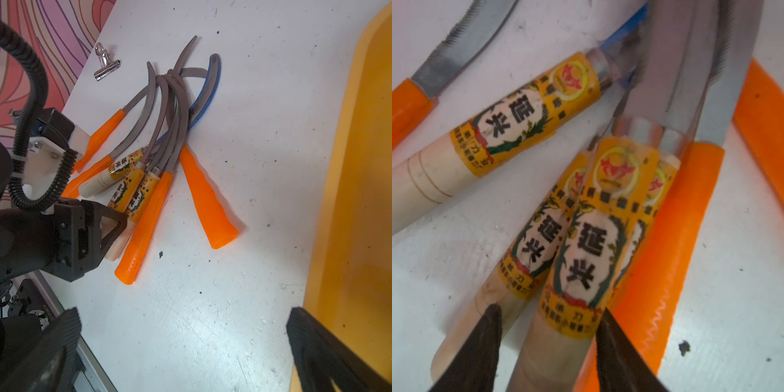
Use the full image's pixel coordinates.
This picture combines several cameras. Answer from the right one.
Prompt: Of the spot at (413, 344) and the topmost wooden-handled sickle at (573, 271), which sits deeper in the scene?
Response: spot at (413, 344)

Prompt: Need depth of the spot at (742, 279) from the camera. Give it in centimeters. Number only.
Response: 12.7

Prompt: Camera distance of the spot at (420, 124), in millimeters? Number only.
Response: 96

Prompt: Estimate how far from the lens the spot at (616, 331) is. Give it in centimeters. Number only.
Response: 8.0

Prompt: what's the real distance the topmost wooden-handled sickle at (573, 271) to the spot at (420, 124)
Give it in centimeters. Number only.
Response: 10.0

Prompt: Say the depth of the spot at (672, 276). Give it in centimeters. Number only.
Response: 10.4

